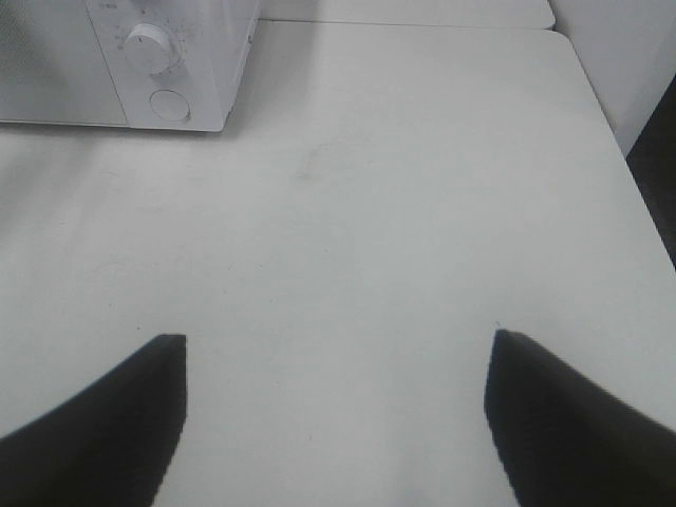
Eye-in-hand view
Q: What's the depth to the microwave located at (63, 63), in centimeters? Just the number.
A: 46.5
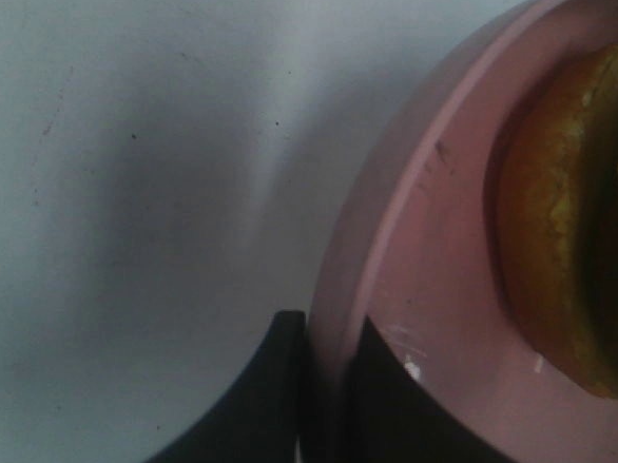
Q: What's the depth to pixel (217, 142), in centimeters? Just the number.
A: 20.3
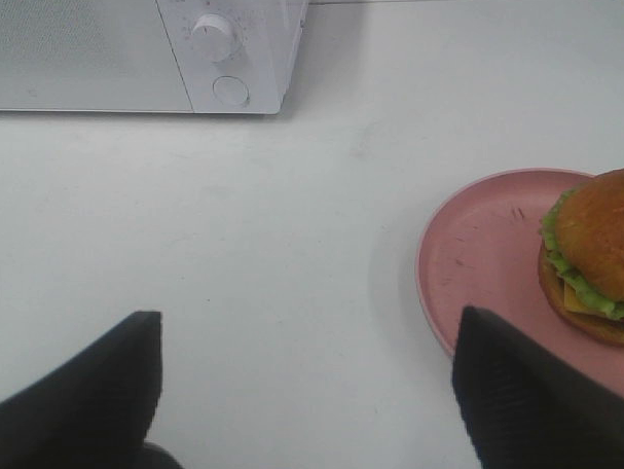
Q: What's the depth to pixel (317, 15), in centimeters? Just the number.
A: 65.3
